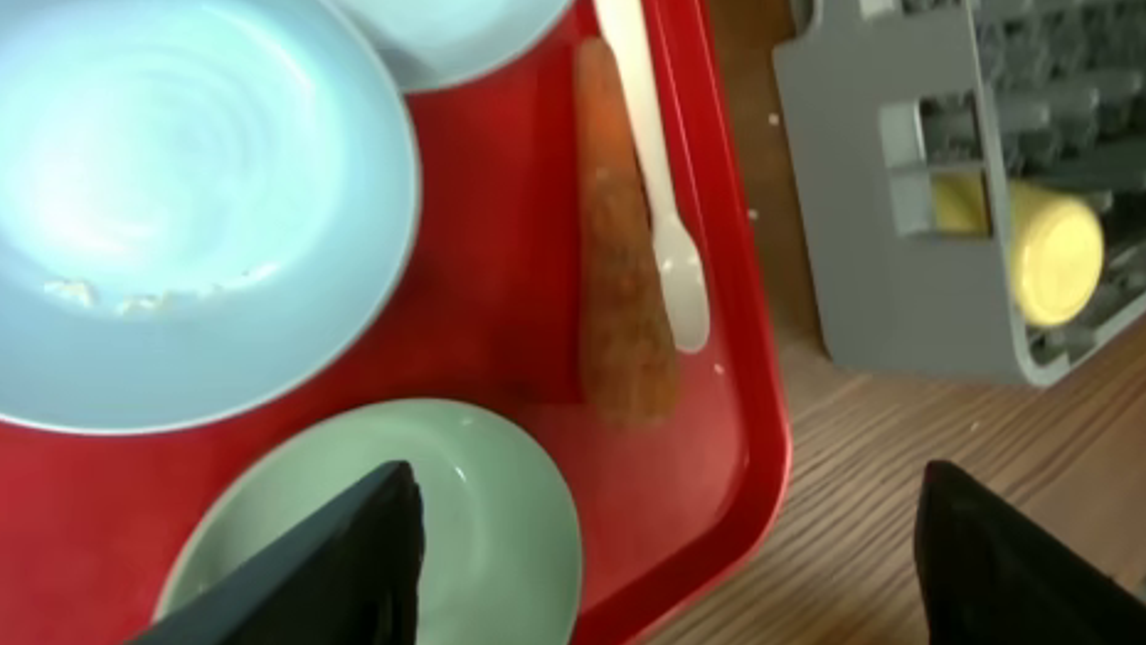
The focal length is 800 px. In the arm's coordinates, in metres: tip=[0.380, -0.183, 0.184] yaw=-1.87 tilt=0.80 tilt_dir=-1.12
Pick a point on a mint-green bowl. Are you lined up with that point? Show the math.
Mint-green bowl: pixel (491, 528)
Going straight down, the gripper lands at: (348, 368)
Error right in the picture ~ 0.061 m
Error up in the picture ~ -0.064 m
Picture right, in the arm's axes = (cos(yaw), sin(yaw)) = (cos(-1.87), sin(-1.87)) = (-0.295, -0.956)
Picture up, in the arm's axes = (-sin(yaw), cos(yaw)) = (0.956, -0.295)
Move = error right * picture right + error up * picture up = 0.061 * (-0.295, -0.956) + (-0.064) * (0.956, -0.295) = (-0.079, -0.039) m
Target = tip + move = (0.380, -0.183) + (-0.079, -0.039) = (0.301, -0.222) m
Length of the move = sqrt((-0.079)**2 + (-0.039)**2) = 0.088 m
Lined up (within 0.02 m)? 0.088 >= 0.02, so no
